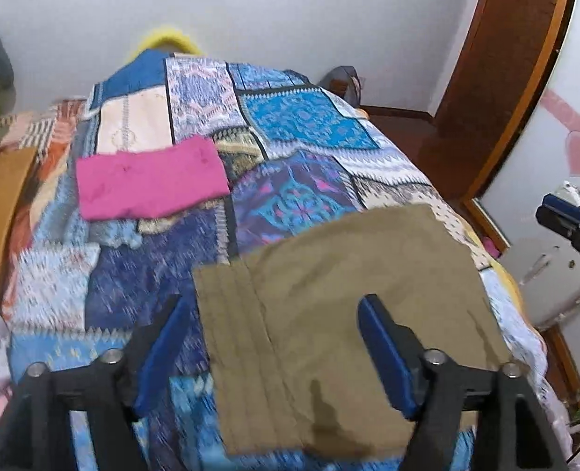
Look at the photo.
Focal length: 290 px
the surface at (400, 334) z distance from camera (inches): 3
the pants at (347, 316) depth estimate (inches): 9
distance camera to the surface at (346, 60) (inches): 62
